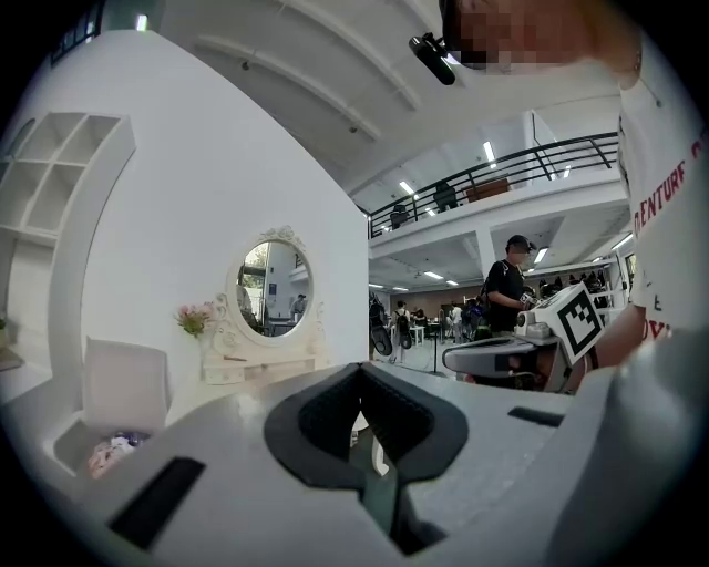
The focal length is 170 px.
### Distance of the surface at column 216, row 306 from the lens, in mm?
682mm

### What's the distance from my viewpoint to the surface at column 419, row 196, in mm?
3664mm

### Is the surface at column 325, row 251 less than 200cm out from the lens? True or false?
True

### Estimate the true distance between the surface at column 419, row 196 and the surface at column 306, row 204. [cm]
351.7cm

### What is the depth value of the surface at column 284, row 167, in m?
1.029m

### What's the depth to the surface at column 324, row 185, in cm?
129.2cm

